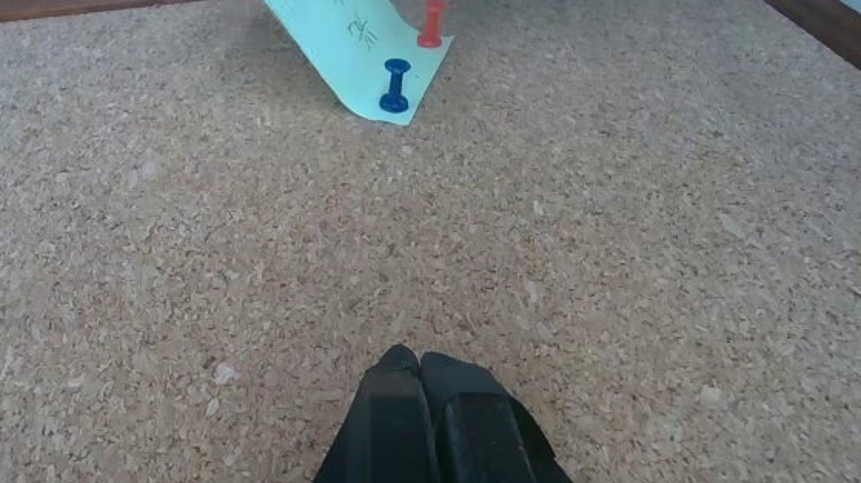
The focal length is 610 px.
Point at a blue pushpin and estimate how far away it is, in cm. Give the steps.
Location: (395, 88)
Edges: (392, 113), (396, 59)
Span in pixels = √((396 - 392)² + (113 - 59)²) = 54 px
Physical span ≈ 1.3 cm
Depth = focal length · physical span / span in pixels = 610 · 1.3 / 54 = 14.7 cm
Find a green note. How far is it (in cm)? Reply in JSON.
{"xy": [338, 9], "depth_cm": 16.4}
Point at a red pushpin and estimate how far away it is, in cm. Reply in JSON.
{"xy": [432, 19], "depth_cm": 17.6}
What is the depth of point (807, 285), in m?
0.12
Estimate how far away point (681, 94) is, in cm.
16.1
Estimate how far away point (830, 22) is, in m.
0.18
